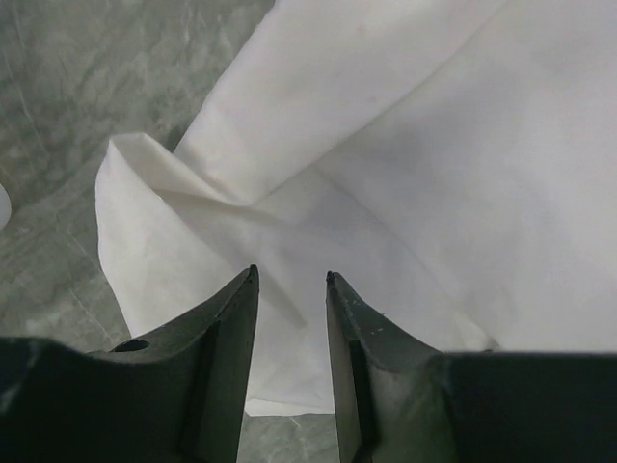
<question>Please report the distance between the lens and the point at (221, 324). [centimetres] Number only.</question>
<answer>8.9</answer>
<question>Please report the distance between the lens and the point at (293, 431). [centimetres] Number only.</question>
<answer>23.3</answer>
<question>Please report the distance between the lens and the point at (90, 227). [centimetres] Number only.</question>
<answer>19.6</answer>
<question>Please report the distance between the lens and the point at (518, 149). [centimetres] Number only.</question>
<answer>18.0</answer>
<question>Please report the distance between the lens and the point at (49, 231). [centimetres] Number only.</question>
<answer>19.7</answer>
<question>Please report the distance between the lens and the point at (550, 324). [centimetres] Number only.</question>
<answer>20.8</answer>
